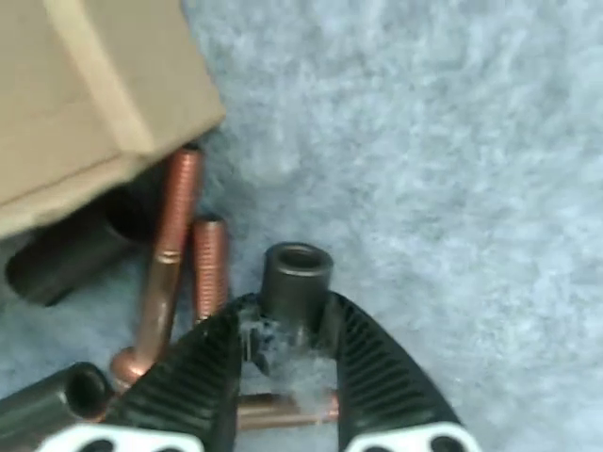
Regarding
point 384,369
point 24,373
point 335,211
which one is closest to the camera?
point 384,369

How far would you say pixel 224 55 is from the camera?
0.102m

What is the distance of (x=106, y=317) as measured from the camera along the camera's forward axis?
13.1 cm

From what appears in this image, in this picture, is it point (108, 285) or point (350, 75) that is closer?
point (350, 75)

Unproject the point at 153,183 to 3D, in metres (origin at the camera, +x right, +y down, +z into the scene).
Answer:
(-0.043, -0.012, 0.114)

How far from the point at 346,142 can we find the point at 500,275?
58 mm

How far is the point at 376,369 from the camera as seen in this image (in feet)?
0.308

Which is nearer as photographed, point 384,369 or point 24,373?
point 384,369

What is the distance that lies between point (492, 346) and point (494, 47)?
0.084 metres

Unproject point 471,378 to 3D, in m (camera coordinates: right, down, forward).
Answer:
(0.050, 0.047, 0.133)

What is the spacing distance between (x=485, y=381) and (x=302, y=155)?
0.091m

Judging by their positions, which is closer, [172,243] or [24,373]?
[172,243]

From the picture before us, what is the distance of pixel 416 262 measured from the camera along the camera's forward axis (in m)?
0.119

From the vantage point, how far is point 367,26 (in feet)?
0.322

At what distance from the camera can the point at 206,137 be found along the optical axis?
10.9 cm

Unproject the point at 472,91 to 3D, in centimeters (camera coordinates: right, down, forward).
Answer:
(3.8, -3.2, 10.2)

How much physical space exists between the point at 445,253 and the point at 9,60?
12.1 centimetres

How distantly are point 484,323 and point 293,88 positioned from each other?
8.6 centimetres

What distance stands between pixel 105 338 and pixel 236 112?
0.083 m

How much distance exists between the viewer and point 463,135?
0.106 m

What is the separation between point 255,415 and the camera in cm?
12.5

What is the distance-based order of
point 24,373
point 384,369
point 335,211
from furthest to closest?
point 24,373, point 335,211, point 384,369

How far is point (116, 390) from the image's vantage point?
0.466 feet
